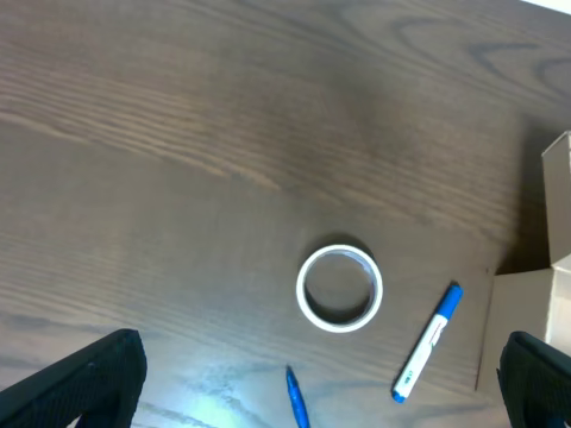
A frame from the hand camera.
Tell me how far into the scene the spot at (183, 282) sits, measured from the camera. Report lengths in millimetres.
422 mm
how far away is the spot at (359, 83) from the camera in this shot
Report lengths in millimetres.
477 mm
How much distance separates the camera from the spot at (143, 113) (millimetres)?
459 mm
At what distance from the camera does the spot at (460, 196) appear (millimetres)?
451 mm
How far does the camera sit from the spot at (252, 300) (millimetres)?
420 mm
